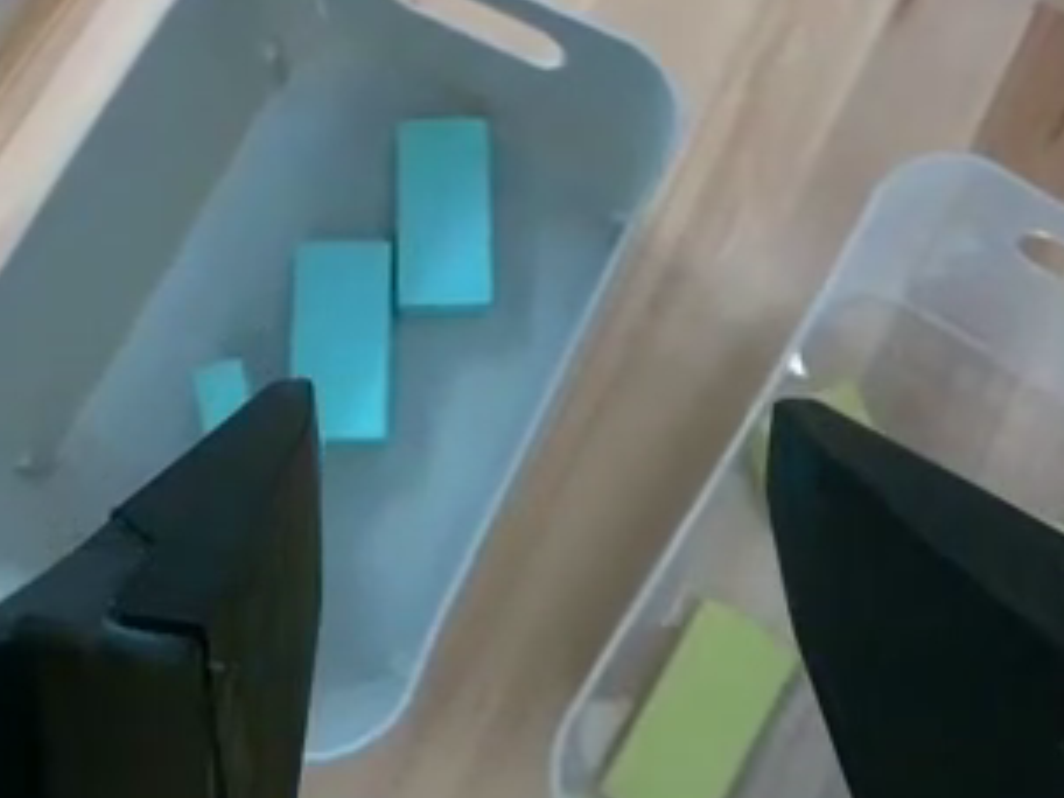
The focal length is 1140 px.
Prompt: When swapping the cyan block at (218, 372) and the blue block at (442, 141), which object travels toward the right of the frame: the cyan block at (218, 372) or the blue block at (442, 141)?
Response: The cyan block

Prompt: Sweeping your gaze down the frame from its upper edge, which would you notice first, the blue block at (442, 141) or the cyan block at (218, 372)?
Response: The blue block

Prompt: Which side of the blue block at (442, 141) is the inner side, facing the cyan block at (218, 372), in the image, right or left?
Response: Left

